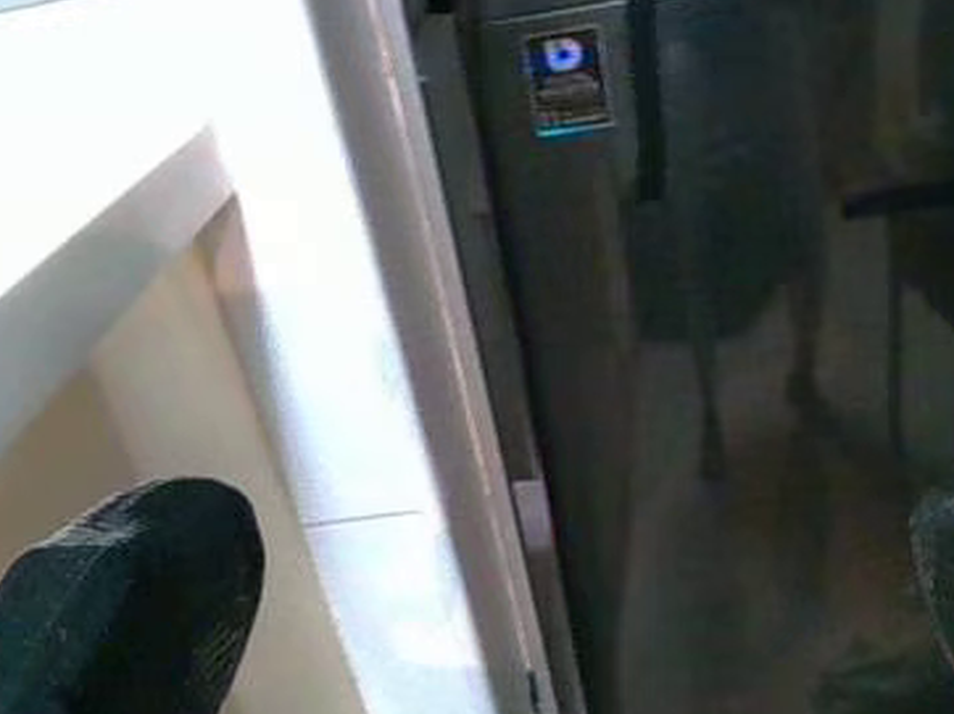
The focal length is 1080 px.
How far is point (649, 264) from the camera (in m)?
0.704
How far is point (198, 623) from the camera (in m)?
0.087
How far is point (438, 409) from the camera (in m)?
0.612
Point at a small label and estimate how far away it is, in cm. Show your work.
Location: (565, 61)
Edge pixels: (560, 35), (574, 134)
Apparent span = √((574 − 560)² + (134 − 35)²) = 100 px
True span ≈ 5.9 cm
Distance from the camera = focal length × true span / apparent span = 1080 × 5.9 / 100 = 63.7 cm
